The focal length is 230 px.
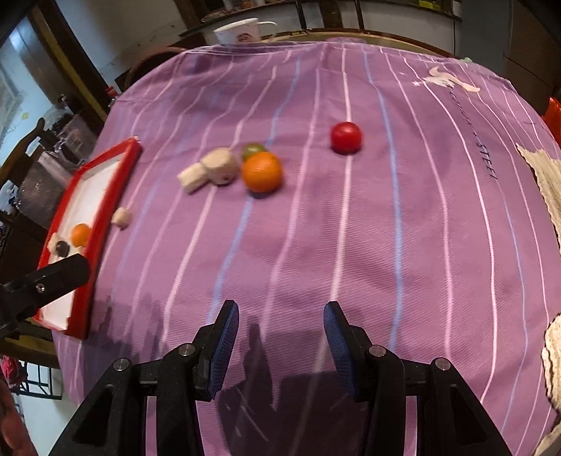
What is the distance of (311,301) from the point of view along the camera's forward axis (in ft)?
0.47

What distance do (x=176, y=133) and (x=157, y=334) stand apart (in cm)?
28.0

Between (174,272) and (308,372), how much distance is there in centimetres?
13.7

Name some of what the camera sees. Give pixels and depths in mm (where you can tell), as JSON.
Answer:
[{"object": "white mug", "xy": [242, 31]}, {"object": "green fruit", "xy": [253, 149], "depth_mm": 206}, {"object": "red fruit", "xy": [345, 137], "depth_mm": 189}, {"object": "beige cloth", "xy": [559, 221]}, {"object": "red-rimmed white tray", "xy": [112, 198], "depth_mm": 240}]

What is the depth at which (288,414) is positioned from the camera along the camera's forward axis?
0.358 ft

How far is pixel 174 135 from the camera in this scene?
30.0 cm

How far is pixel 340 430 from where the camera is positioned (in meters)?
0.10

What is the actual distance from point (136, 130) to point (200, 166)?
26.5 centimetres

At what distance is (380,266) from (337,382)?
0.270ft

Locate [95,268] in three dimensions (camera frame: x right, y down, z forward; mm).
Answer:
(-220, 43, 204)

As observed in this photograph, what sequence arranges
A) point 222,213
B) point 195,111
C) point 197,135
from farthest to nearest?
point 195,111, point 197,135, point 222,213

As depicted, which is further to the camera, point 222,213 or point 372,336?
point 222,213

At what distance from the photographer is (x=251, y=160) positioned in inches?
7.30

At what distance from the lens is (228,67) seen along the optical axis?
1.350ft

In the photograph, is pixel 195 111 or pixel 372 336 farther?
pixel 195 111

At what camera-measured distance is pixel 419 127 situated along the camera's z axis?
210 millimetres

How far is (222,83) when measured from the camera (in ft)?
1.19

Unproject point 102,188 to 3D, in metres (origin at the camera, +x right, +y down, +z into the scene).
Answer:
(-0.295, -0.073, 0.294)
